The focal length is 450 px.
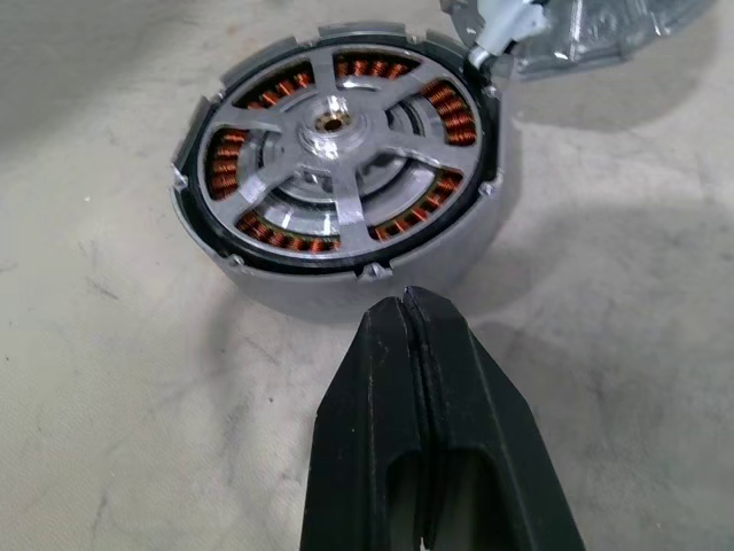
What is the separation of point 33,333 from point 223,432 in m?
0.077

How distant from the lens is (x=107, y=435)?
0.123 metres

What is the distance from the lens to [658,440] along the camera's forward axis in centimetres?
9.9

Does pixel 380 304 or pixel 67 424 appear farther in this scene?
pixel 67 424

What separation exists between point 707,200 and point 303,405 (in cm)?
12.1

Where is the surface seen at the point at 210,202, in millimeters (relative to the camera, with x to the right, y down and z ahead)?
(-40, -19, 120)

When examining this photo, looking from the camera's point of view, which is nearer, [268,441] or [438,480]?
[438,480]

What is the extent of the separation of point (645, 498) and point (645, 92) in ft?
0.384

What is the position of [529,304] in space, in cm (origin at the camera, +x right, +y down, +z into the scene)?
(4.3, 0.8, 11.6)

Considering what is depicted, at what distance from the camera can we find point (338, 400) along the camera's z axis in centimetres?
6.6

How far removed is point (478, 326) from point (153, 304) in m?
0.098

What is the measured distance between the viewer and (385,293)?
0.380 feet

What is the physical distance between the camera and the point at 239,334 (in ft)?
0.422

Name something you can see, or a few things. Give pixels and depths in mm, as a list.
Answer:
- spoked rotor (337, 171): 117 mm

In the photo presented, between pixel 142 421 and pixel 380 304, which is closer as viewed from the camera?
pixel 380 304

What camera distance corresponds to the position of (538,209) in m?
0.127

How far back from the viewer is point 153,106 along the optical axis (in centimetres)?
18.4

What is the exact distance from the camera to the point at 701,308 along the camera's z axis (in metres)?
0.109
